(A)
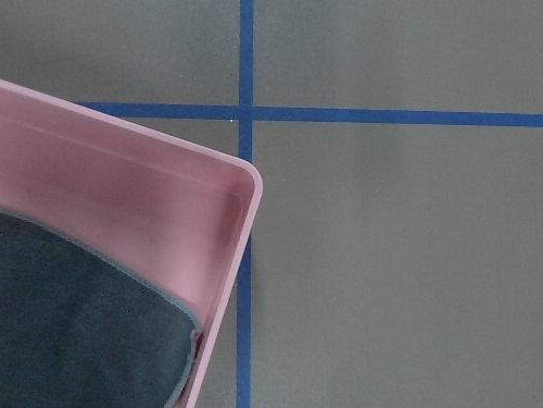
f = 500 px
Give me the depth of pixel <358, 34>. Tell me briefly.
Somewhere near 14.9 in.
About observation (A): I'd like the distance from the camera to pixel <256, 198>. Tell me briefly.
Depth: 10.5 in.
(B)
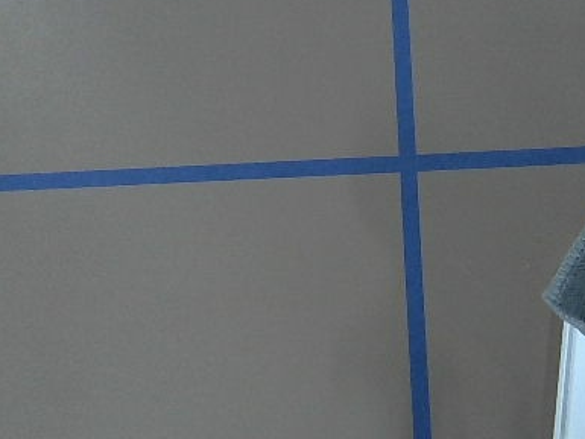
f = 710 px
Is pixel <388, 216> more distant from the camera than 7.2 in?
Yes.
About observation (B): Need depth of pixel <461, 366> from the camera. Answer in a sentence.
The camera is 15.9 in from pixel <461, 366>.
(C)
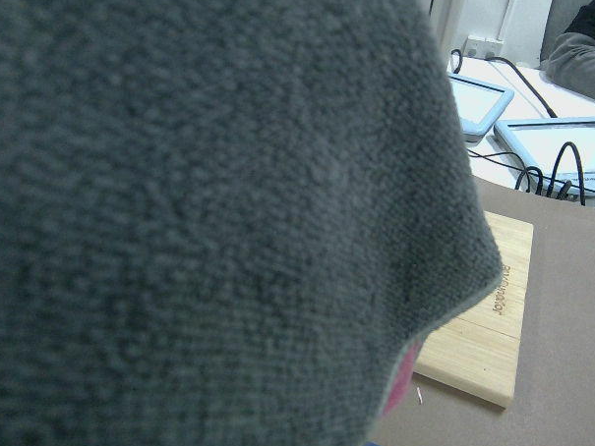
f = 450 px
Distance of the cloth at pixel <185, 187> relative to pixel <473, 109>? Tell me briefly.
Roughly 37.0 in.
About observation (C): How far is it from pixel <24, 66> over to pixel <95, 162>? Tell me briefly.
Roughly 0.7 in in a straight line.
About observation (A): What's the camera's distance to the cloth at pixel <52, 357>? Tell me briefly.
Roughly 13.6 in.
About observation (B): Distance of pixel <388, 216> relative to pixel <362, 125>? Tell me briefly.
approx 2.2 in
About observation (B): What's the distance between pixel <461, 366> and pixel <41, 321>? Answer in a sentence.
I get 9.9 in.
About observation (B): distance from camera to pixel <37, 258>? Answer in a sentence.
It's 17.1 in away.
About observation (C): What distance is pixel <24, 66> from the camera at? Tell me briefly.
Approximately 3.0 in.
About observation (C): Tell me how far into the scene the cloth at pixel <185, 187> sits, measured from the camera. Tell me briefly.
Roughly 3.5 in from the viewpoint.
